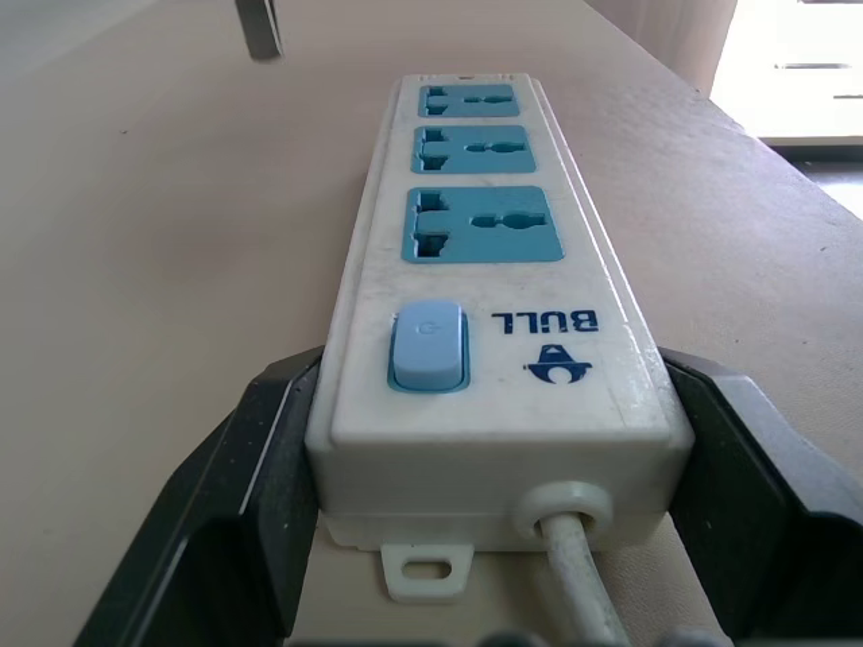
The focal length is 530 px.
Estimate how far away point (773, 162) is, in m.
0.230
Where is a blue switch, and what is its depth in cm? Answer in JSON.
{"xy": [429, 351], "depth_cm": 8.3}
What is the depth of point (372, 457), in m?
0.077
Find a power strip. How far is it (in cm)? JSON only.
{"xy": [495, 398], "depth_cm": 8.0}
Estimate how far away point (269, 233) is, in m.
0.183
